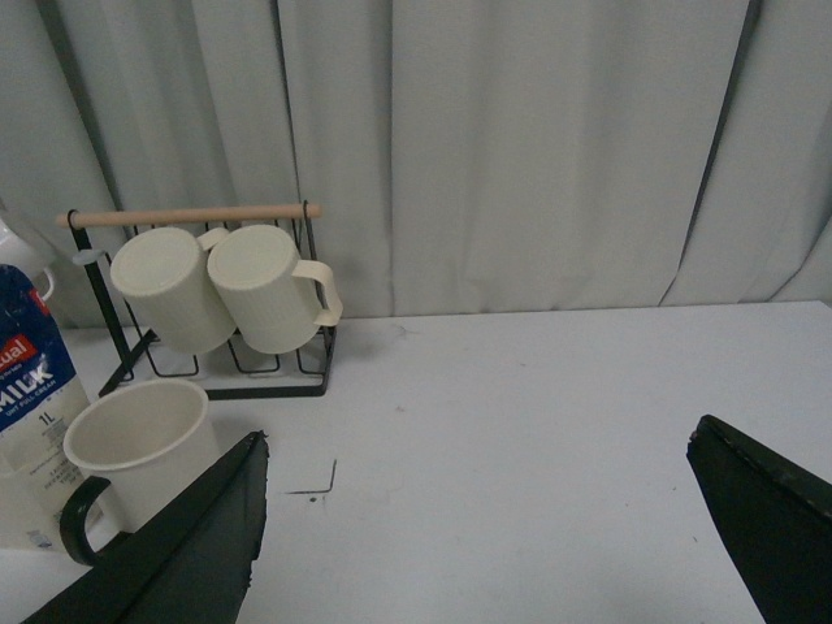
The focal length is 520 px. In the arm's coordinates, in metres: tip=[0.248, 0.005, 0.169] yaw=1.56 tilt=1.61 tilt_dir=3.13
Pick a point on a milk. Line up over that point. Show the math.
Milk: pixel (33, 404)
Spot straight below the gripper: below the image
Offset right in the image ~ -0.259 m
Offset up in the image ~ 0.186 m
Image right, in the arm's axes = (cos(yaw), sin(yaw)) = (cos(1.56), sin(1.56)) = (0.011, 1.000)
Image up, in the arm's axes = (-sin(yaw), cos(yaw)) = (-1.000, 0.011)
Move = offset right * image right + offset up * image up = -0.259 * (0.011, 1.000) + 0.186 * (-1.000, 0.011) = (-0.189, -0.257) m
Goal = tip + move = (0.248, 0.005) + (-0.189, -0.257) = (0.059, -0.252) m
Distance to move = sqrt((-0.189)**2 + (-0.257)**2) = 0.319 m
Lined up to begin with (within 0.02 m)? 0.319 >= 0.02, so no
